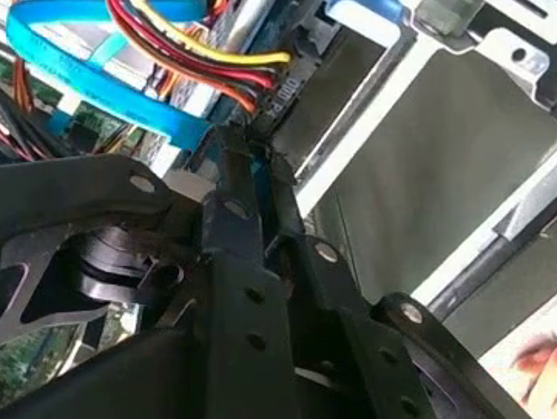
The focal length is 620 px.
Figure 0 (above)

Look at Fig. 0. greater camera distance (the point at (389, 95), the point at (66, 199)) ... the point at (389, 95)
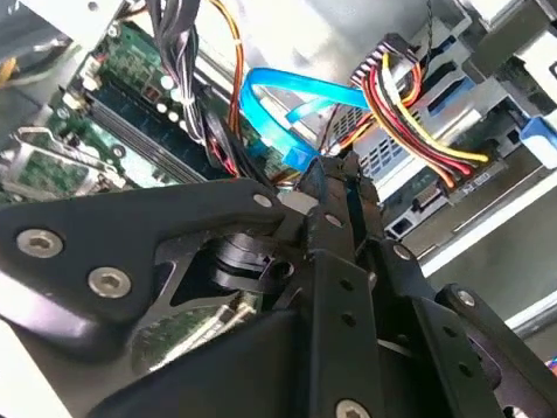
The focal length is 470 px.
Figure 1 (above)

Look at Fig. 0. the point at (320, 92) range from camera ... 15.6cm
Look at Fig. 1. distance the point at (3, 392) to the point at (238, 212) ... 5.4cm
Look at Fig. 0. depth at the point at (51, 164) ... 9.8cm
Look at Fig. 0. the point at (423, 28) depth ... 14.7cm
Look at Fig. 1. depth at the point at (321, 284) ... 8.6cm
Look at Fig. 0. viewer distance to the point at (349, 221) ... 28.8cm
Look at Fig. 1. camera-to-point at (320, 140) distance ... 31.1cm
